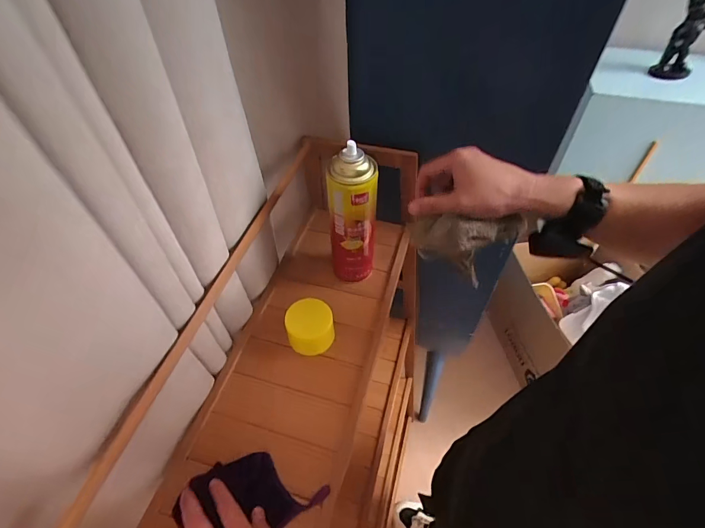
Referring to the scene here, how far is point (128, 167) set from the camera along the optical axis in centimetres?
28.7

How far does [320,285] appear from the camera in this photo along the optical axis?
654mm

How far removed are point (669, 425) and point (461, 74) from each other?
326 mm

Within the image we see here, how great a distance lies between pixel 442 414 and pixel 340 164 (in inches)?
50.55

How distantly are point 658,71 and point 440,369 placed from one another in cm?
147.8

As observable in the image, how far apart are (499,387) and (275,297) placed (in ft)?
3.933

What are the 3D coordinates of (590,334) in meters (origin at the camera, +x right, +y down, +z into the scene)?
(0.193, 0.057, 0.315)

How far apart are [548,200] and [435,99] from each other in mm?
174

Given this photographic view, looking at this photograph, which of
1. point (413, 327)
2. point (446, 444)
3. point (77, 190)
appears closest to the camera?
point (77, 190)

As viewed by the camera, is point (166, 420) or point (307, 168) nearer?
point (166, 420)

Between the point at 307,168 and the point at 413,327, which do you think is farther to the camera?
the point at 413,327

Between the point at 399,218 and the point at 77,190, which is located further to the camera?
the point at 399,218

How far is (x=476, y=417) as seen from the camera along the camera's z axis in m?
1.519

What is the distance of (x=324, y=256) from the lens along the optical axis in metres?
0.706

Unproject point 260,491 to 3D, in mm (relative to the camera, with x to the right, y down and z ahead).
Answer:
(-108, 270, 461)

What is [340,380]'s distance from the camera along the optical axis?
55.5 cm

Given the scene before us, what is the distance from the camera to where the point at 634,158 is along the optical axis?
1.531 metres

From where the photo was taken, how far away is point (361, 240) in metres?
0.579

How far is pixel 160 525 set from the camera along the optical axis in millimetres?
446

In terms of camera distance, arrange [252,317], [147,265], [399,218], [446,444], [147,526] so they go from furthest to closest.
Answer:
[446,444] → [399,218] → [252,317] → [147,526] → [147,265]

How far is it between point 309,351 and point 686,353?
41.9 cm

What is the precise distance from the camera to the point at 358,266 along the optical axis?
629 mm

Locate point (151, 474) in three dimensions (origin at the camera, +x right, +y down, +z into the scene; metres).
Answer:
(-0.264, 0.277, 0.513)
